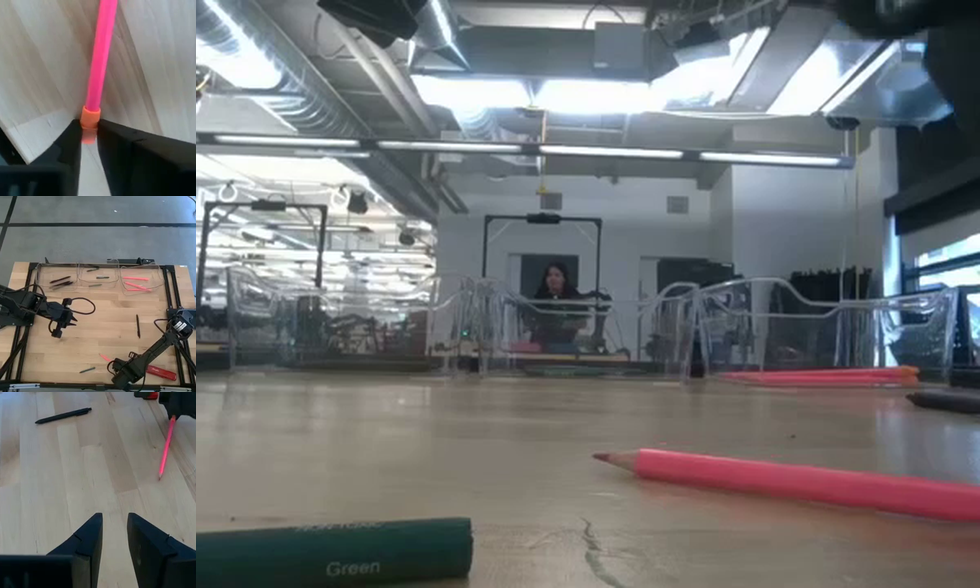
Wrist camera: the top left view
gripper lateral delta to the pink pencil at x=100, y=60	1 millimeter to the right
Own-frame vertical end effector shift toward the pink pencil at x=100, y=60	Up
